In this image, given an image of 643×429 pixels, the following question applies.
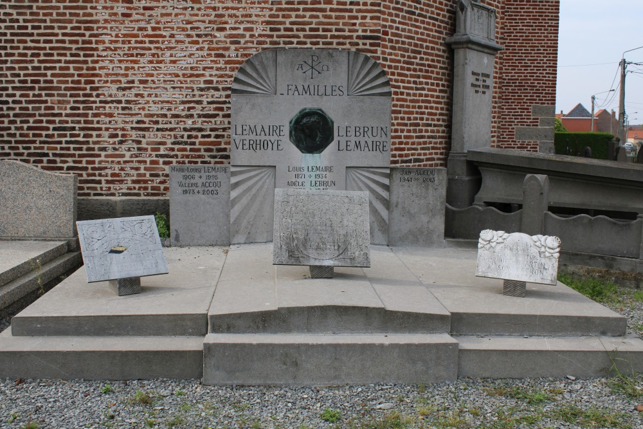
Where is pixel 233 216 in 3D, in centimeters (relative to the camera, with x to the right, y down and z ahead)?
(-101, 2, 704)

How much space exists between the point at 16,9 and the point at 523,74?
10.9 m

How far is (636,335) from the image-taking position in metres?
4.89

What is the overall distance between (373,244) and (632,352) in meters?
3.24

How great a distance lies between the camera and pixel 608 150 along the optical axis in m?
16.6

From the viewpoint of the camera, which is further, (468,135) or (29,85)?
(468,135)

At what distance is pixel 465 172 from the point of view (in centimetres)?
885

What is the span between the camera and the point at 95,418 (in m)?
3.82

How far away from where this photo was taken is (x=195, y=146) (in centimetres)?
774

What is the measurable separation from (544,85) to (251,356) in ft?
39.9

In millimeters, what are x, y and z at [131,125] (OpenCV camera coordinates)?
(-2389, -1124, 7664)

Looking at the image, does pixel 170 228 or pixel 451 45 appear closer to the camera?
pixel 170 228

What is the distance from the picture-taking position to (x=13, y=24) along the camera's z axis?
7.45 meters

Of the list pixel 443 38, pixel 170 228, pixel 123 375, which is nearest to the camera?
pixel 123 375

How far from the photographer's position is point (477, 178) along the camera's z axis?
9039 millimetres

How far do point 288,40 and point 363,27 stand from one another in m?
0.96

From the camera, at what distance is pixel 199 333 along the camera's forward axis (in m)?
4.61

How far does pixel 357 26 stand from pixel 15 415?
19.0ft

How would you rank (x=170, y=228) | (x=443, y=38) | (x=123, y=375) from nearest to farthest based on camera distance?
(x=123, y=375) < (x=170, y=228) < (x=443, y=38)

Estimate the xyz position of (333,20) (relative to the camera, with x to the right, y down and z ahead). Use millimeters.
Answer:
(149, -2426, 7641)

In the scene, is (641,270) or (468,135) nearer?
(641,270)

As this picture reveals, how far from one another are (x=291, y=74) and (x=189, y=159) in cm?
178

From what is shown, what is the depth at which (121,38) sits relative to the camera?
751cm
